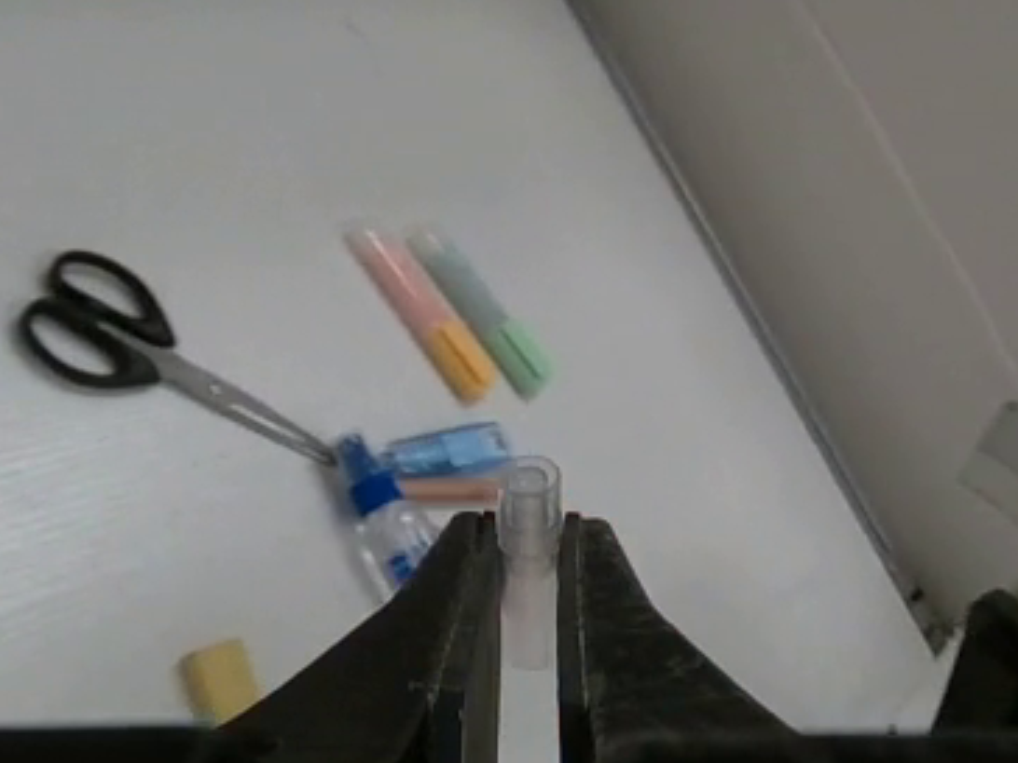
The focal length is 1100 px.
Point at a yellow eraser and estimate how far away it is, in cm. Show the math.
Position in the image: (216, 672)
Edge pixels: (187, 693), (253, 671)
Size in the image = sqrt((253 - 187)^2 + (693 - 671)^2) = 70 px
Physical size: about 2.7 cm
Depth = focal length * physical size / size in the image = 1100 * 2.7 / 70 = 42.4 cm
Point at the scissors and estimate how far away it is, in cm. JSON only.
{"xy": [135, 342], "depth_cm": 48.3}
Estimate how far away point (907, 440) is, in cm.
90.7
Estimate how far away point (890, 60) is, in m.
0.839
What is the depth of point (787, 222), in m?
0.919
